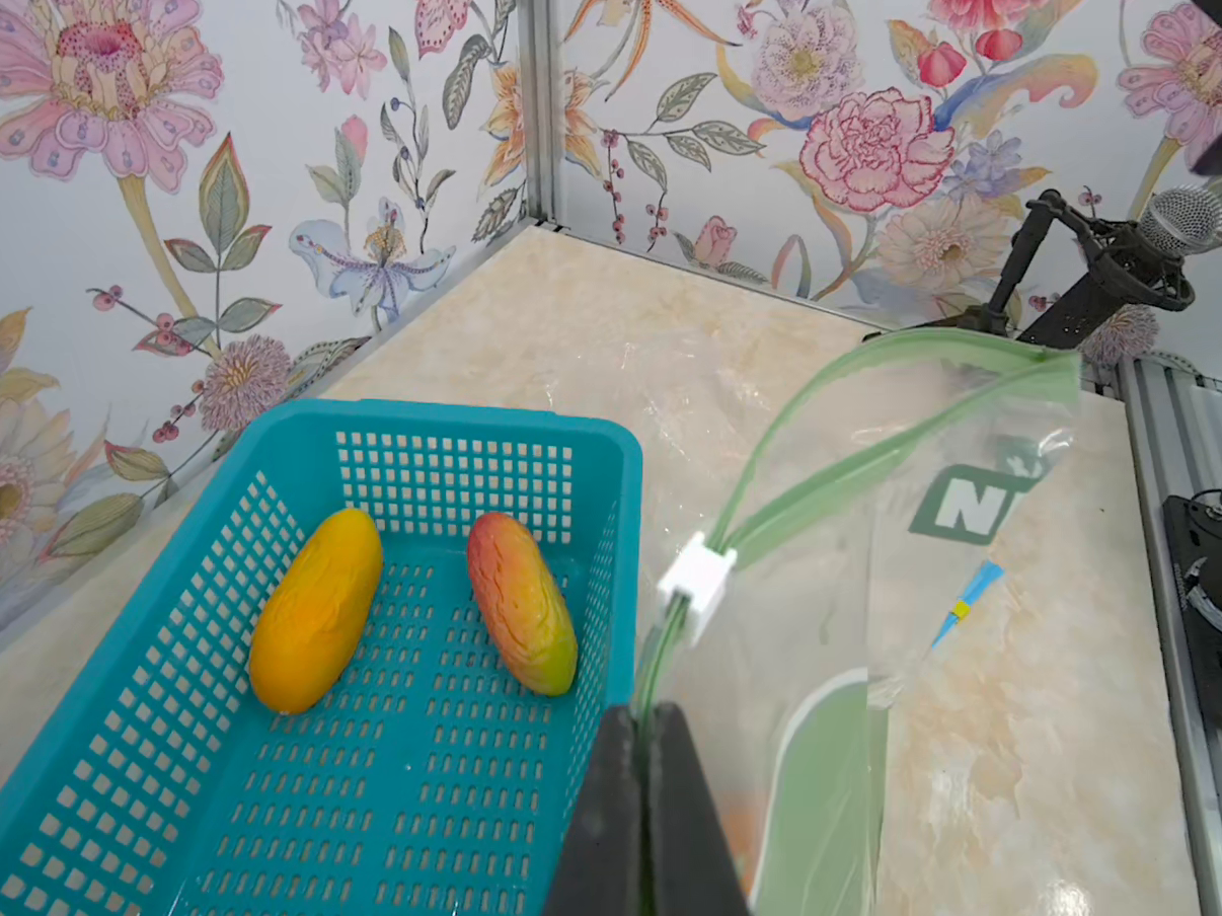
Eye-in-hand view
If the robot picked up the mango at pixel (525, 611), which way would it have to carry it in the image to reach the blue basket at pixel (207, 839), down or up? Answer: Down.
From the camera's view, compared with the mango, is the blue basket at pixel (207, 839) right or left? Answer: Left.
Is the mango narrow enough to grasp if the fingers open to 100 millimetres? (Y/N) Answer: Y.
